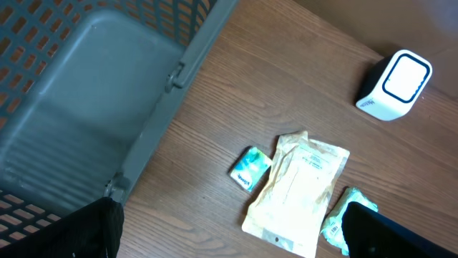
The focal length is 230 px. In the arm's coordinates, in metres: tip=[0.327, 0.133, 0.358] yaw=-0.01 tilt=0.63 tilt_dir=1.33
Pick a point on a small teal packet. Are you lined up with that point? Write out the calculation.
Small teal packet: at (253, 164)
Where the gripper would land if it went straight down: (197, 175)
Offset right in the picture ≈ 0.104 m
Offset up in the picture ≈ 0.023 m
Picture right, in the arm's axes = (cos(yaw), sin(yaw)) = (cos(-0.01), sin(-0.01)) = (1.000, -0.010)
Picture up, in the arm's axes = (-sin(yaw), cos(yaw)) = (0.010, 1.000)
Move = offset right × picture right + offset up × picture up = 0.104 × (1.000, -0.010) + 0.023 × (0.010, 1.000) = (0.104, 0.022) m
New position = tip + move = (0.327, 0.133) + (0.104, 0.022) = (0.431, 0.155) m
Length of the move = √(0.104² + 0.022²) = 0.106 m
Lined up (within 0.02 m)? 0.106 ≥ 0.02, so no
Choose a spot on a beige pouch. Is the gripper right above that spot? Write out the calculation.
Beige pouch: at (287, 211)
Where the gripper would land if it went straight down: (197, 175)
Offset right in the picture ≈ 0.169 m
Offset up in the picture ≈ -0.063 m
Picture right, in the arm's axes = (cos(yaw), sin(yaw)) = (cos(-0.01), sin(-0.01)) = (1.000, -0.010)
Picture up, in the arm's axes = (-sin(yaw), cos(yaw)) = (0.010, 1.000)
Move = offset right × picture right + offset up × picture up = 0.169 × (1.000, -0.010) + (-0.063) × (0.010, 1.000) = (0.168, -0.065) m
New position = tip + move = (0.327, 0.133) + (0.168, -0.065) = (0.495, 0.068) m
Length of the move = √(0.168² + (-0.065)²) = 0.180 m
Lined up (within 0.02 m)? 0.180 ≥ 0.02, so no
